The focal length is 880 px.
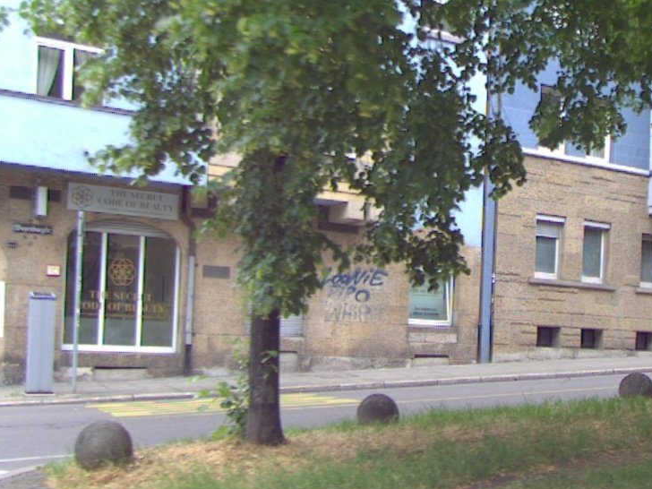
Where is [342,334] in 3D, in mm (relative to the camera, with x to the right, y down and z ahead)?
(384, 1960, 19907)

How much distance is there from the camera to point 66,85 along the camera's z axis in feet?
20.5

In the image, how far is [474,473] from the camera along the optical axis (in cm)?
637

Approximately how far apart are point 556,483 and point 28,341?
11372 mm

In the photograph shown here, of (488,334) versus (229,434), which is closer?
(229,434)

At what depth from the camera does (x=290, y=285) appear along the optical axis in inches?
269

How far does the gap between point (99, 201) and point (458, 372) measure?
26.3 ft

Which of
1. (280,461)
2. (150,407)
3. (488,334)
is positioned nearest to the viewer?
(280,461)

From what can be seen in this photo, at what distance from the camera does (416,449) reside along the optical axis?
7.22 m

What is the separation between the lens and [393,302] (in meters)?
20.5

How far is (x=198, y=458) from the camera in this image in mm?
7683

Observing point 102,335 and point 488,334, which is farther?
point 488,334

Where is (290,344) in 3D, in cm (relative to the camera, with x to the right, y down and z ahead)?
(-74, 210, 1934)

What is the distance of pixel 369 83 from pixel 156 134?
2.75 metres

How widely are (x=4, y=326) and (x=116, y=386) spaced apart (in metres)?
2.36

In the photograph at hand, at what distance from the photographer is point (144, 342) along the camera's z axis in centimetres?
1828

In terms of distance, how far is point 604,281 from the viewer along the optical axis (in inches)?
920

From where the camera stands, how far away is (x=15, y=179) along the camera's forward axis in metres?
17.1

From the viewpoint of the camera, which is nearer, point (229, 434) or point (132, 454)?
point (229, 434)

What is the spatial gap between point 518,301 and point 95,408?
467 inches

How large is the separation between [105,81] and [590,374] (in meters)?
14.5

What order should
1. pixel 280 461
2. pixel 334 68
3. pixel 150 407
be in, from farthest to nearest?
1. pixel 150 407
2. pixel 280 461
3. pixel 334 68

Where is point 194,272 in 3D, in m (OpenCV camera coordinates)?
(-2.66, 0.58, 18.47)
